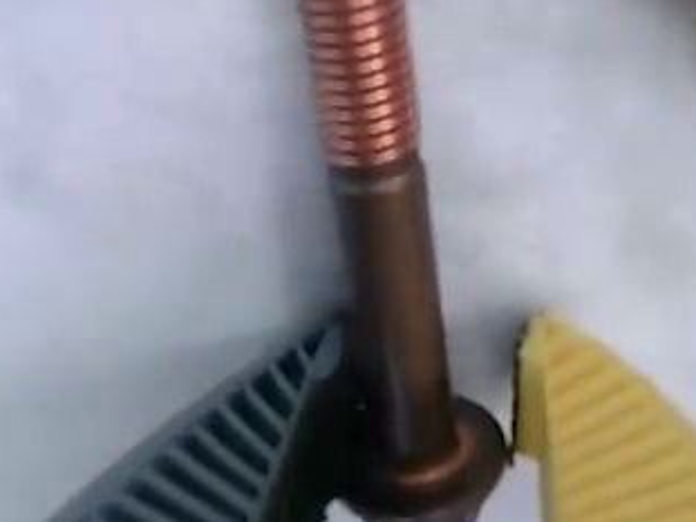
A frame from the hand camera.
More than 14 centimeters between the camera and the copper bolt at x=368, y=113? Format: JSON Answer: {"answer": false}
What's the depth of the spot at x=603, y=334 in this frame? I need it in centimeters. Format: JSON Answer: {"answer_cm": 12.4}
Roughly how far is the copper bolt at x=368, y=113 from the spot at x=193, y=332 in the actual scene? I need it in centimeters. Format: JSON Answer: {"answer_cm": 3.5}
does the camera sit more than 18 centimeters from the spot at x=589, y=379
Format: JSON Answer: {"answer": false}
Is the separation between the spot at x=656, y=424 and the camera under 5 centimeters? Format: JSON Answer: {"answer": false}
